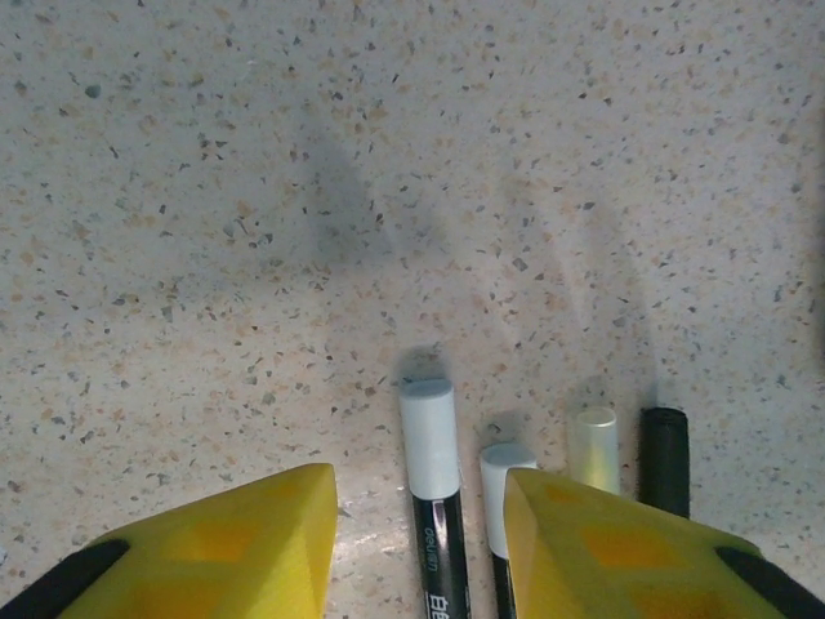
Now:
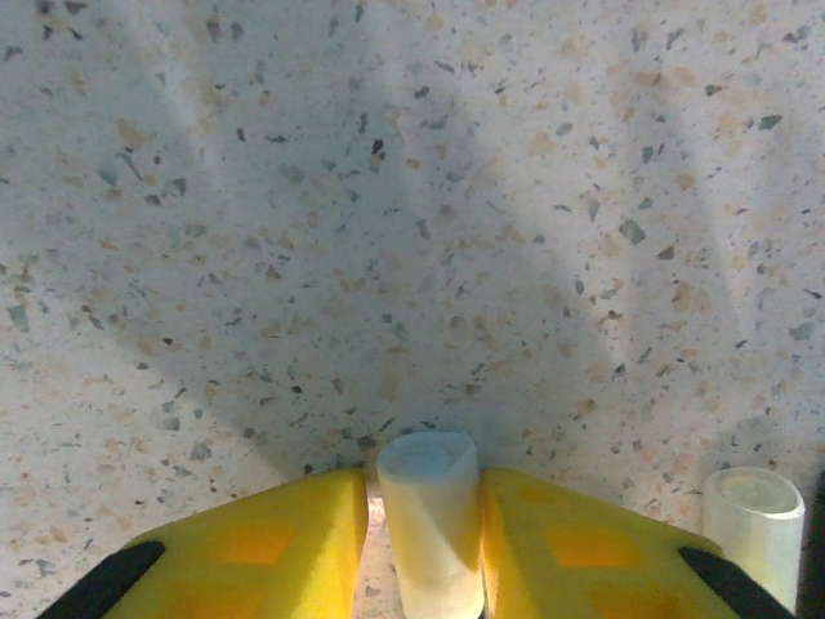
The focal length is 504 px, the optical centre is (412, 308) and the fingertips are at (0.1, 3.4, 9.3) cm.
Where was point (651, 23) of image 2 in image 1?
[523, 155]
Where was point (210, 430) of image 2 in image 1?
[275, 384]
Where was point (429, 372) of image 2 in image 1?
[408, 346]
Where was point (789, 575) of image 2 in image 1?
[614, 461]
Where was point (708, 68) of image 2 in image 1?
[554, 178]
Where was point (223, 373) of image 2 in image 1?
[286, 347]
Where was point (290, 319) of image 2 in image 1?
[327, 314]
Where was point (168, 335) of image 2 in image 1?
[255, 324]
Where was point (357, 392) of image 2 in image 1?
[365, 359]
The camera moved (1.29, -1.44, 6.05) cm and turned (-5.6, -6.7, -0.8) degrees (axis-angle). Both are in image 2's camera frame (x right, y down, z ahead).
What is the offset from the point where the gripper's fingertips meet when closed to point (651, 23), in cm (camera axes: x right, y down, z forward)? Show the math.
In image 1: (523, 155)
Lens distortion: small
With the camera's turn undone = (523, 155) rotated by (5.6, 6.7, 0.8) degrees = (595, 95)
Shift in y = 95 − 23 = 72 px
Pixels from centre = 95 − 308 = -213 px
Depth = (focal length × move down − pixels from centre × move ahead) ÷ shift = (504 × (-1.44) − (-213) × 6.05) ÷ 72 = (-725.76 − (-1288.65)) ÷ 72 = 562.89 ÷ 72 = 7.8 cm
Right of the camera = (x − centre x) × depth ÷ focal length = (651 − 412) × 7.8 ÷ 504 = 3.7 cm
Down from the camera = (y − centre y) × depth ÷ focal length = (23 − 308) × 7.8 ÷ 504 = -4.4 cm
From the fingertips = (right, down, depth) − fingertips = (3.7, -4.4, 7.8) − (0.1, 3.4, 9.3) = (3.6, -7.8, -1.5) cm
If I closed now, would that point be between the fingertips? no
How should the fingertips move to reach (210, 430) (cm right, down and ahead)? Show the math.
In image 1: (275, 384)
Lens distortion: small
With the camera's turn undone = (275, 384) rotated by (5.6, 6.7, 0.8) degrees = (337, 331)
Shift in x = 337 − 210 = 127 px
Pixels from centre = 337 − 412 = -75 px
Depth = (focal length × move right − pixels from centre × move ahead) ÷ shift = (504 × 1.29 − (-75) × 6.05) ÷ 127 = (650.16 − (-453.75)) ÷ 127 = 1103.91 ÷ 127 = 8.7 cm
Right of the camera = (x − centre x) × depth ÷ focal length = (210 − 412) × 8.7 ÷ 504 = -3.5 cm
Down from the camera = (y − centre y) × depth ÷ focal length = (430 − 308) × 8.7 ÷ 504 = 2.1 cm
From the fingertips = (right, down, depth) − fingertips = (-3.5, 2.1, 8.7) − (0.1, 3.4, 9.3) = (-3.6, -1.3, -0.6) cm
If I closed now, would that point be between the fingertips? maybe
